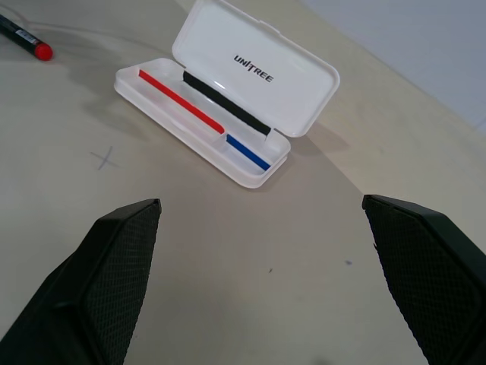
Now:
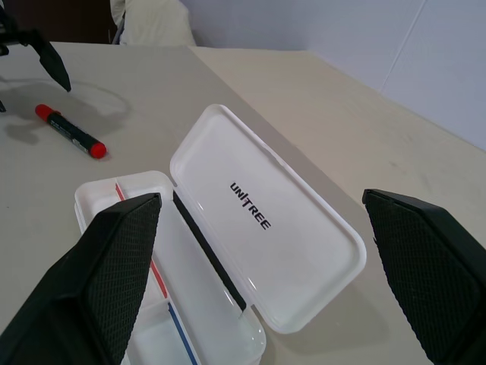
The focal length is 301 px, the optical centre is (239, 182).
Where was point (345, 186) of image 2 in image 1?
hidden
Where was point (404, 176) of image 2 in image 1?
[339, 104]
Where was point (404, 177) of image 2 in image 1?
[339, 105]
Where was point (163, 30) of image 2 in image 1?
out of view
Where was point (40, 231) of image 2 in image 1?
out of view
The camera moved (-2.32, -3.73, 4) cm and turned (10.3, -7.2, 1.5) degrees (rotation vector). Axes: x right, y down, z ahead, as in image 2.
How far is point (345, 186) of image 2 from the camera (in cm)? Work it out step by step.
Same point in image 1: hidden, so can't triangulate
Depth ≈ 40.4 cm
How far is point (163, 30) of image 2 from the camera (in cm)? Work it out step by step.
Same point in image 1: out of view, so can't triangulate
Depth ≈ 108.8 cm
